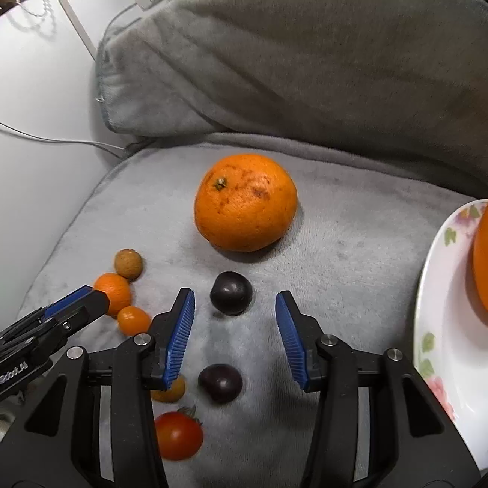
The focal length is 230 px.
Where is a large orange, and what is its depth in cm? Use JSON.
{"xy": [246, 201], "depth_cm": 13.3}
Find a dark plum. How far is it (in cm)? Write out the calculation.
Position in the image: (231, 293)
Edge pixels: (213, 284), (250, 303)
Size in pixels = sqrt((250 - 213)**2 + (303 - 284)**2) = 42 px
True size ~ 2.5 cm
Distance from the camera = focal length * true size / size in pixels = 230 * 2.5 / 42 = 13.7 cm
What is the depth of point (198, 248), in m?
0.19
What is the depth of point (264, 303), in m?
0.14
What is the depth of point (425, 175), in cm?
14.5
